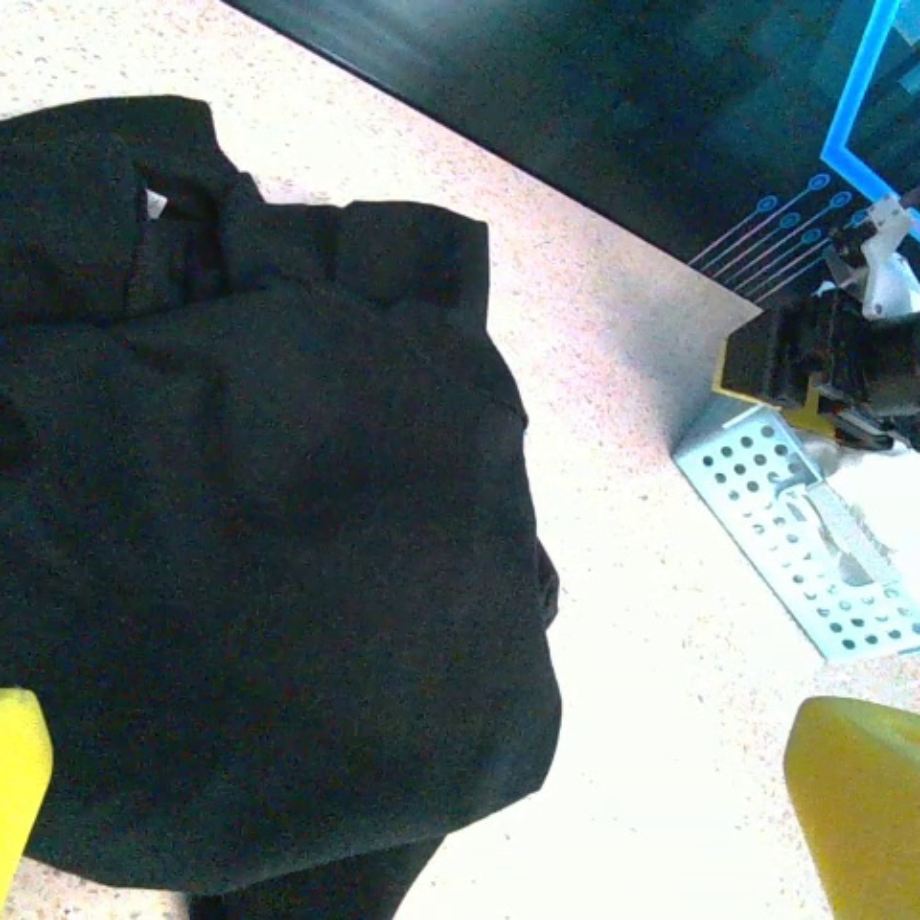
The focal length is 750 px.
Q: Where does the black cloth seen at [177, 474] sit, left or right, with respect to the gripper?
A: left
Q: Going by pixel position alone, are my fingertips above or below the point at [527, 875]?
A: above
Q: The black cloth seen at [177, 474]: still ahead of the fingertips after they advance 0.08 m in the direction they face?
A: yes
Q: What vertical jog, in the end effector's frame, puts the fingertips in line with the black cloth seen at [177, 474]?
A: down by 0.026 m
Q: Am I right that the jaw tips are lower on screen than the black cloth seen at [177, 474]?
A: yes
